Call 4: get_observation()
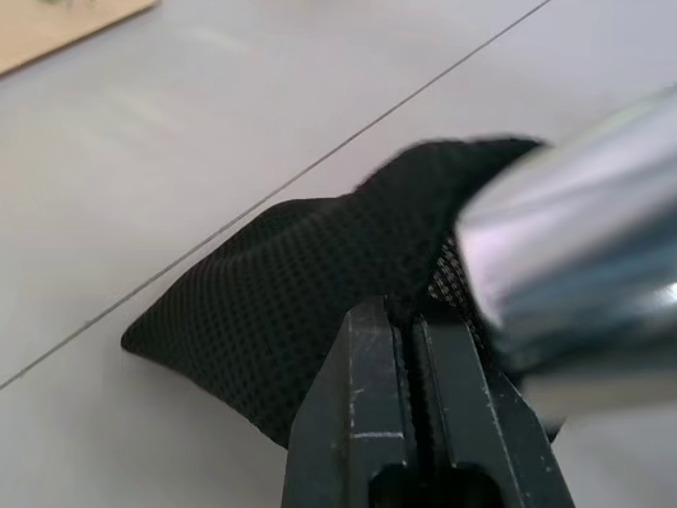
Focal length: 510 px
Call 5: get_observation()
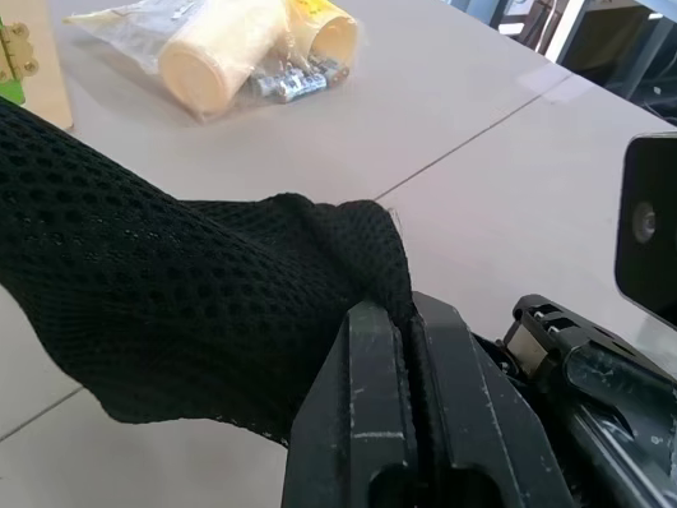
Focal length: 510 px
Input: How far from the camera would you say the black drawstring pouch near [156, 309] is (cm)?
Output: Roughly 9 cm.
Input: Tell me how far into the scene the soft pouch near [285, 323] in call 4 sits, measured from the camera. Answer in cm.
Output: That's 11 cm.
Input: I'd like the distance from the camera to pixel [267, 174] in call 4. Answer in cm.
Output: It's about 24 cm away.
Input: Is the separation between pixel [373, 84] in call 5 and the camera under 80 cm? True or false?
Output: True
